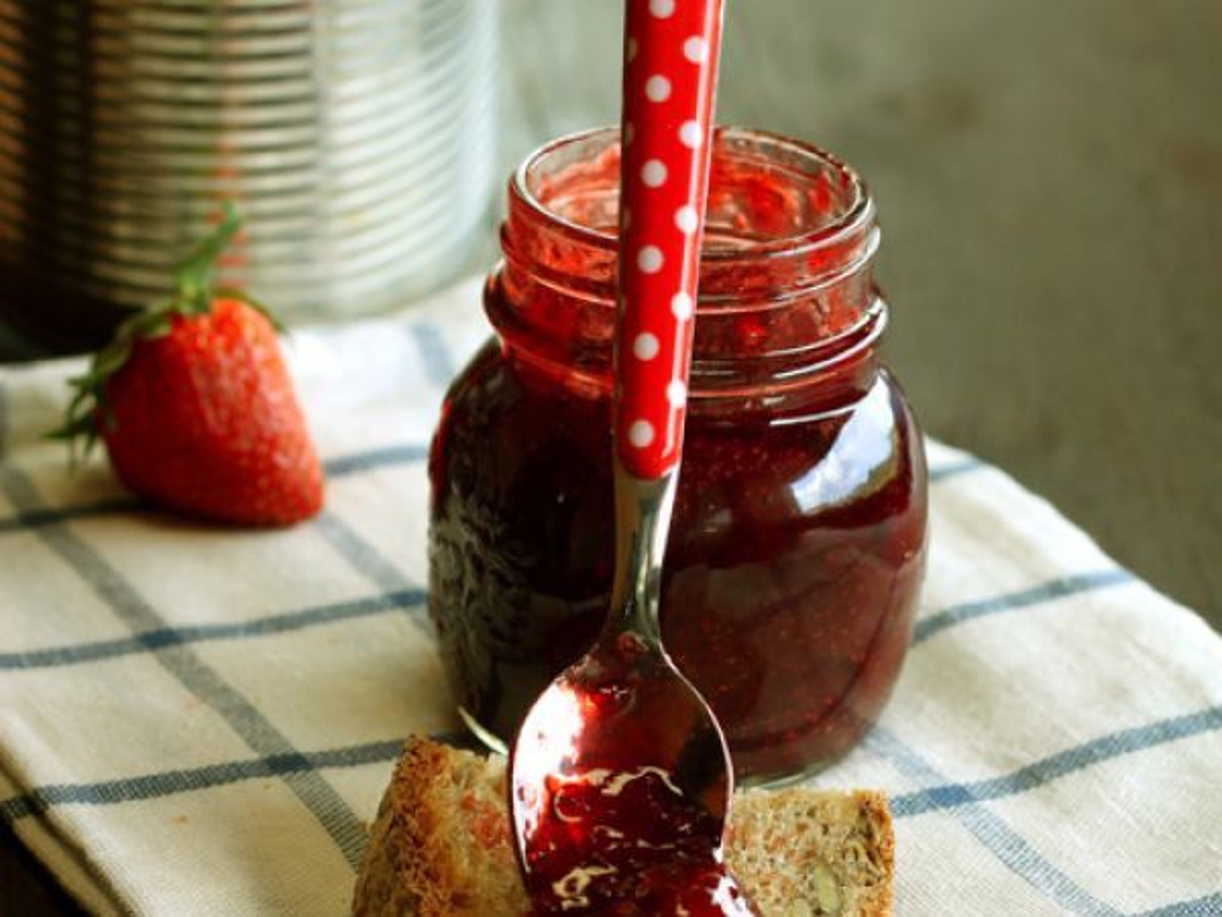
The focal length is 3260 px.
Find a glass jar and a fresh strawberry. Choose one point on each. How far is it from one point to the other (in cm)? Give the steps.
Glass jar: at (748, 459), depth ≈ 55.4 cm
Fresh strawberry: at (200, 404), depth ≈ 65.4 cm
Offset in the image plane ≈ 10.6 cm
Depth offset = 65.4 − 55.4 = 10.0 cm
Distance = √(offset in the image plane² + depth offset²) = √(10.6² + 10.0²) = 14.6 cm
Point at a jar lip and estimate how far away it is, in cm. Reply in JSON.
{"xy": [713, 255], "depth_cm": 54.1}
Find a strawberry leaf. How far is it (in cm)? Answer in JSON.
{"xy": [149, 329], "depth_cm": 65.5}
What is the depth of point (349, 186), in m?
0.77
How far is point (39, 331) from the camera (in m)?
0.79
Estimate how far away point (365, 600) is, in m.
0.64
